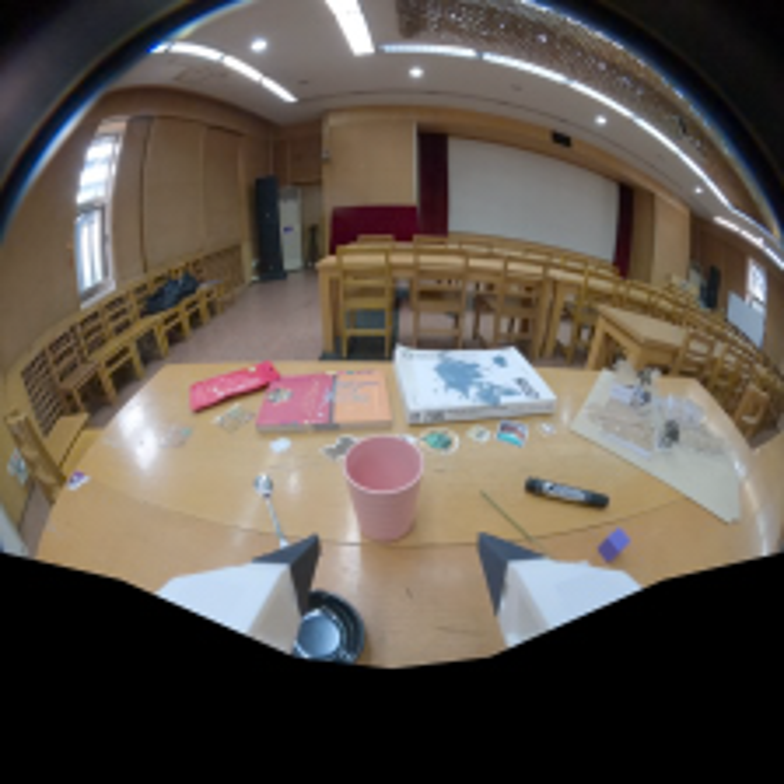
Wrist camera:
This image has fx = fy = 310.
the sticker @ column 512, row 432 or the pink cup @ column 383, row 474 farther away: the sticker
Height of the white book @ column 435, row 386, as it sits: 0.037 m
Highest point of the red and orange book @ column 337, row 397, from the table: 0.018 m
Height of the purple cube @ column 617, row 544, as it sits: 0.027 m
